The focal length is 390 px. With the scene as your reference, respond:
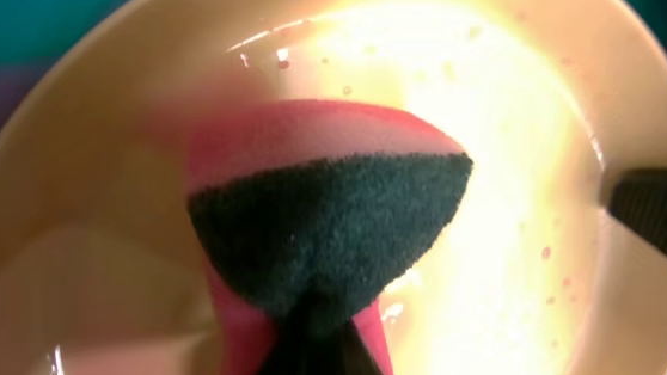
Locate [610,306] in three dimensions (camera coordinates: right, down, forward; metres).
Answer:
(0.096, 0.041, 0.136)

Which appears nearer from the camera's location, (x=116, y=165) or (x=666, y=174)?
(x=116, y=165)

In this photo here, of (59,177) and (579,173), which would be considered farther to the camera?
(579,173)

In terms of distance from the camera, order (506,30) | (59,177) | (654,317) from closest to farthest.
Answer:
(59,177)
(506,30)
(654,317)

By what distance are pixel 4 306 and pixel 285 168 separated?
69mm

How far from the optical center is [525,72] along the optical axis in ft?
0.343

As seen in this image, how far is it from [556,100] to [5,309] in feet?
0.481

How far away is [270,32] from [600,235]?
121mm

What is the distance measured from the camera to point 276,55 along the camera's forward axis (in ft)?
0.283

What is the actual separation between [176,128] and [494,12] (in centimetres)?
8.2

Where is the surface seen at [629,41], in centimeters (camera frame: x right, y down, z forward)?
(8.1, -4.0, 11.0)

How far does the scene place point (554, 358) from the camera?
0.136m

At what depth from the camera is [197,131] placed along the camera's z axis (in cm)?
8.5

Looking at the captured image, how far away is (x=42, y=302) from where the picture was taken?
0.276ft

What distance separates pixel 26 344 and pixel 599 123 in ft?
0.531

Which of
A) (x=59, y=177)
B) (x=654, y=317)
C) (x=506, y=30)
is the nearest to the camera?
(x=59, y=177)

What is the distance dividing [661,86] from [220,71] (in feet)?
0.401

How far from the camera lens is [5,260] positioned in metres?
0.079

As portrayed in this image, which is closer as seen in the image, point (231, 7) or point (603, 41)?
point (231, 7)

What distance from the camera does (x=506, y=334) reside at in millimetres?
122

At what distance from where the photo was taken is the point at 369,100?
0.095 m

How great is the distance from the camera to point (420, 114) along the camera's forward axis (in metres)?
0.099

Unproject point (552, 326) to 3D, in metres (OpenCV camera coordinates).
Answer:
(0.074, 0.047, 0.133)
